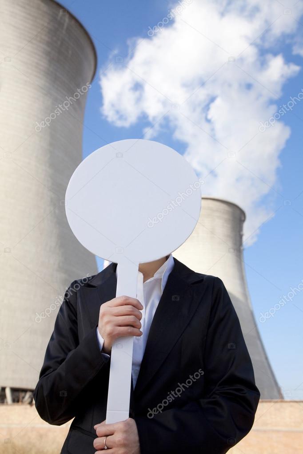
> What is the depth value of the suit sleeve located at 67,365? Roughly is fine.
Approximately 1.7 meters.
> please estimate depth for the white dress shirt
Roughly is fine.
It's about 1.8 meters away.
> Give me the range from the camera to the point at 101,282. Roughly is fine.
Around 1.9 meters.
> Distance of the white dress shirt located at 148,311 relative to the suit sleeve located at 67,365? Roughly is fine.
Just about 0.3 meters.
> Q: distance between the white sign handle located at 121,351 and the point at 157,161? Roughly is fine.
Roughly 0.5 meters.
